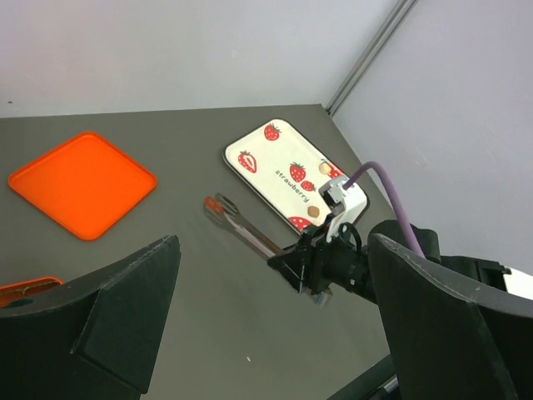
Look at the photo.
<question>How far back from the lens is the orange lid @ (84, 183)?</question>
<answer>~61 cm</answer>
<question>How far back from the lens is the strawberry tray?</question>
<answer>~83 cm</answer>
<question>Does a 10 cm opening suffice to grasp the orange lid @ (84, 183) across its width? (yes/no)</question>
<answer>no</answer>
